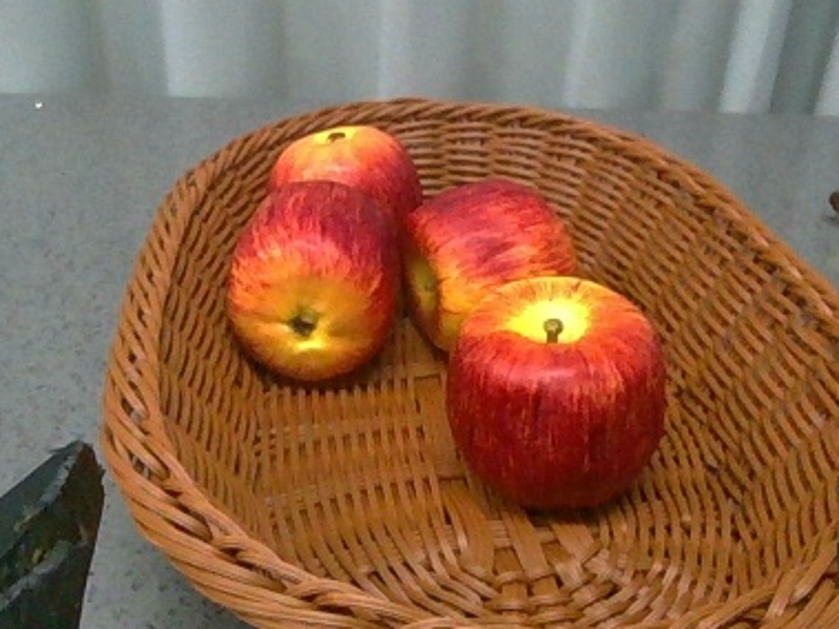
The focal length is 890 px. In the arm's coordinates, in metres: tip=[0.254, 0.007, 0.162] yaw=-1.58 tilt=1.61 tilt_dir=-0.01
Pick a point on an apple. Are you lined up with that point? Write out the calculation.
Apple: pixel (558, 377)
Where the gripper would land if lowered vertically: below the picture
Gap right in the picture ≈ 0.043 m
Gap up in the picture ≈ 0.122 m
Picture right, in the arm's axes = (cos(yaw), sin(yaw)) = (cos(-1.58), sin(-1.58)) = (-0.009, -1.000)
Picture up, in the arm's axes = (-sin(yaw), cos(yaw)) = (1.000, -0.009)
Move = gap right * picture right + gap up * picture up = 0.043 * (-0.009, -1.000) + 0.122 * (1.000, -0.009) = (0.122, -0.044) m
Target = tip + move = (0.254, 0.007) + (0.122, -0.044) = (0.376, -0.037) m
Distance to move = sqrt(0.122^2 + (-0.044)^2) = 0.130 m
Lined up (within 0.02 m)? 0.130 >= 0.02, so no
